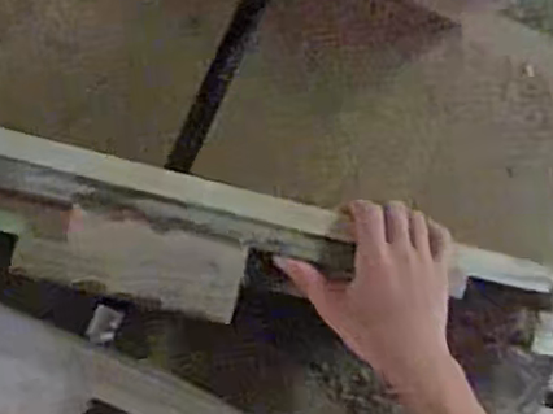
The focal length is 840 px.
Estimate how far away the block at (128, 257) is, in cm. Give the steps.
Opposite edges: (17, 236), (240, 287)
Actual size ≈ 18.6 cm
Apparent size = √((240 − 17)² + (287 − 236)²) = 229 px
Distance = focal length × actual size / apparent size = 840 × 18.6 / 229 = 68.2 cm
